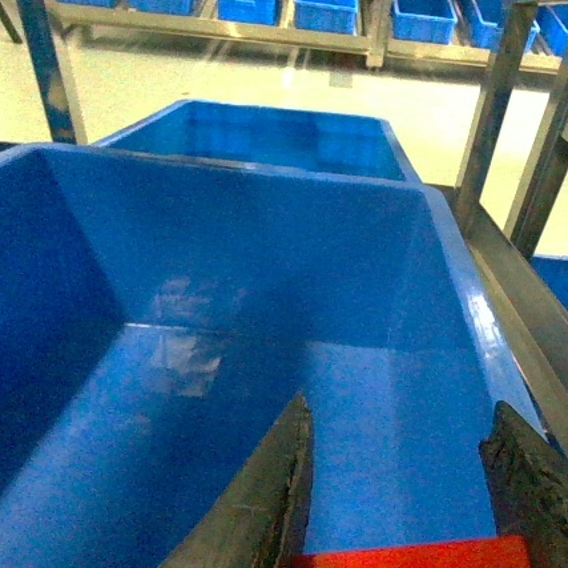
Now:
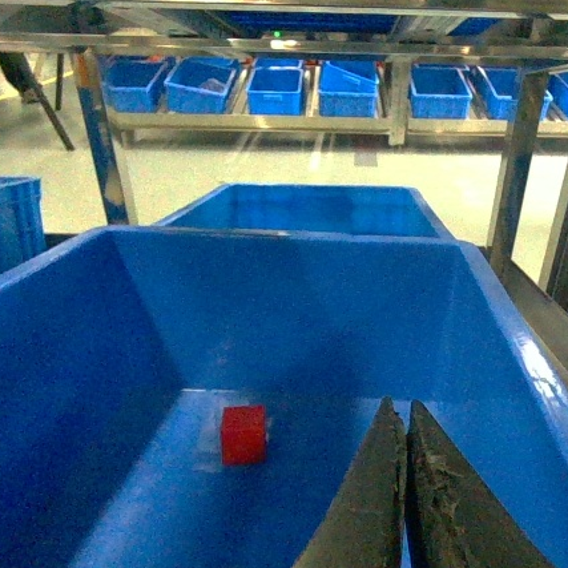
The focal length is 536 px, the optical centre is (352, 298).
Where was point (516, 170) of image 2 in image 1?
[493, 107]
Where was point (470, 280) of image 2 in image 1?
[431, 231]
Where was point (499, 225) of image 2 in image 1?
[470, 165]
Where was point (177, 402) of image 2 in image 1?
[119, 337]
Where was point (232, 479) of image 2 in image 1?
[171, 422]
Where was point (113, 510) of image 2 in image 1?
[43, 450]
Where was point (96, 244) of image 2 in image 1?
[24, 163]
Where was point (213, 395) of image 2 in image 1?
[158, 332]
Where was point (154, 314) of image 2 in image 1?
[94, 243]
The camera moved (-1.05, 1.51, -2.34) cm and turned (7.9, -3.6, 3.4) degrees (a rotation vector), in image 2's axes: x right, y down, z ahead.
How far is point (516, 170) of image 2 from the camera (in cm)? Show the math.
In image 1: (493, 107)
Lens distortion: small
Corrected for the turn = (493, 107) rotated by (-7.9, 3.6, -3.4) degrees = (514, 176)
Shift in y = 176 − 170 = 6 px, too small to triangulate
Depth ≈ 85.8 cm
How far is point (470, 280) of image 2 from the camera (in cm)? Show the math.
In image 1: (431, 231)
Lens distortion: small
Corrected for the turn = (431, 231) rotated by (-7.9, 3.6, -3.4) degrees = (463, 299)
Shift in y = 299 − 280 = 19 px
Pixels from centre = 299 − 298 = 1 px
Depth = (focal length × move down − pixels from centre × move ahead) / shift = (536 × 1.51 − 1 × (-2.34)) / 19 = (809.36 − (-2.34)) / 19 = 811.7 / 19 = 42.7 cm
